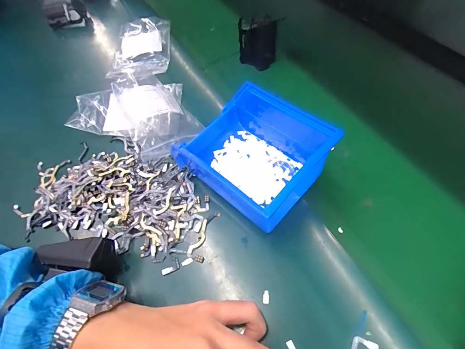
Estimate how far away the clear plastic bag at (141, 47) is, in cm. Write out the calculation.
Edges: (113, 58), (170, 58)
True span ≈ 9.9 cm
Span in the image = 170 - 113 = 57 px
Focal length ≈ 270 px
Depth = focal length × true span / span in the image = 270 × 9.9 / 57 = 46.9 cm
